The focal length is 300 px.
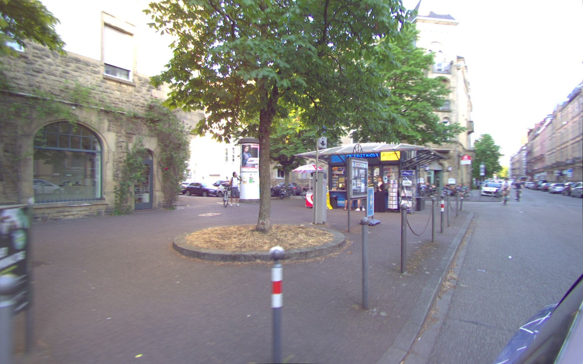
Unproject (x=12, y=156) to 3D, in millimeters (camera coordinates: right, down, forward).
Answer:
(-8683, -666, 9512)

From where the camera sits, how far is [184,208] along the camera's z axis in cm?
1420

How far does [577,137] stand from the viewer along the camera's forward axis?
172ft

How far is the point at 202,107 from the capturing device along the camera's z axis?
673 centimetres

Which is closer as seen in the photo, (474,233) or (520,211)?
(474,233)

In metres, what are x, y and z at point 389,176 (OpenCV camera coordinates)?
(4.65, -0.09, 13.80)

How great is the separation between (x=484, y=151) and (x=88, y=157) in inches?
2684

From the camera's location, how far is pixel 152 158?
45.4 ft

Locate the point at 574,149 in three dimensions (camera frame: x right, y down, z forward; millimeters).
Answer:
(51691, -5027, 54313)

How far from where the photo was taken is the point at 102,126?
1177cm

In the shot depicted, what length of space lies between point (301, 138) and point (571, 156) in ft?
183

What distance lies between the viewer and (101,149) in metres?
12.0

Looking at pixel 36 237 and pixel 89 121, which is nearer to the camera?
pixel 36 237

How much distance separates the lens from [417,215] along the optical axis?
1185cm

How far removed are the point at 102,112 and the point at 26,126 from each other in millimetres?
2483

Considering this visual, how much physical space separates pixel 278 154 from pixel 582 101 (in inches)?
2246

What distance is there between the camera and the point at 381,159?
13.7 meters

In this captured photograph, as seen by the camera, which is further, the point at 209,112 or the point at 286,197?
the point at 286,197

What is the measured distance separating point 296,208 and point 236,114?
691 cm

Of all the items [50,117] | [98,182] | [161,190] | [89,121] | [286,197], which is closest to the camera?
[50,117]

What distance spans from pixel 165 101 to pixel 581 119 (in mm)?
68632

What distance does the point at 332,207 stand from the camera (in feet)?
48.4

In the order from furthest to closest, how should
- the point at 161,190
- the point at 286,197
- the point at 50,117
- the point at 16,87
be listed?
1. the point at 286,197
2. the point at 161,190
3. the point at 50,117
4. the point at 16,87
